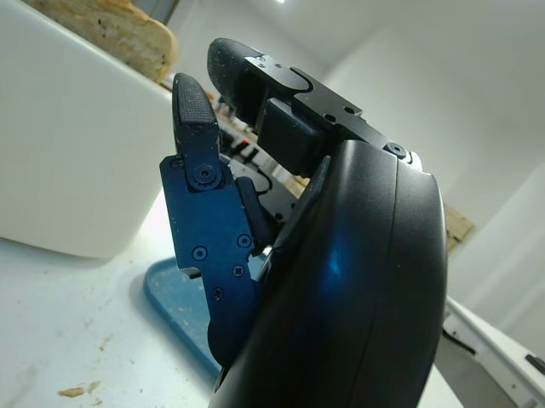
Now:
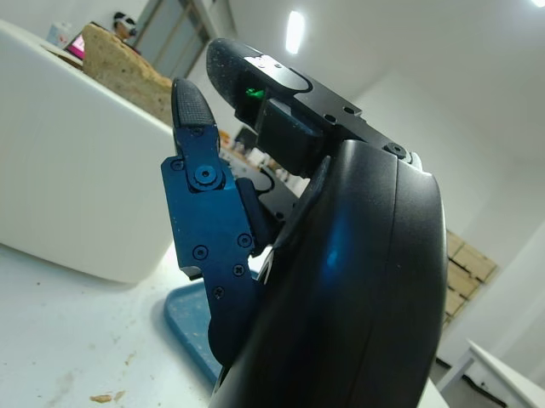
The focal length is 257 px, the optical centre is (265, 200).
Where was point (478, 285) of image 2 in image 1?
[455, 244]
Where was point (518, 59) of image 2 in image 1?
[513, 16]
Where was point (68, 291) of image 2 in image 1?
[27, 271]
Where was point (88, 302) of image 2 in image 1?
[52, 282]
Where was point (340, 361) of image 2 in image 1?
on the gripper
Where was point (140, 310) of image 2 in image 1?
[117, 288]
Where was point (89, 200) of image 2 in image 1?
[39, 164]
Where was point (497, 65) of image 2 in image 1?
[493, 21]
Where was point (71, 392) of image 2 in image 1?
[34, 388]
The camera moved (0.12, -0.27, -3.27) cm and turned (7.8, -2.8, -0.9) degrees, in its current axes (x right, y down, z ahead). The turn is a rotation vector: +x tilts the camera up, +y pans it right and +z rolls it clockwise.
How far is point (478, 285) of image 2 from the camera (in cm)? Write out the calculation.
In image 1: (455, 244)
Lens distortion: small
Without the rotation = (455, 244) rotated by (-7.8, 2.8, 0.9) degrees = (481, 287)
Disparity in x = 481 - 478 = 3 px, too small to triangulate
Depth by eye: about 308.2 cm
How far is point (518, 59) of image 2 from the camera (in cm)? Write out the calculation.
In image 1: (513, 16)
Lens distortion: too large to triangulate
Depth by eye: about 218.0 cm
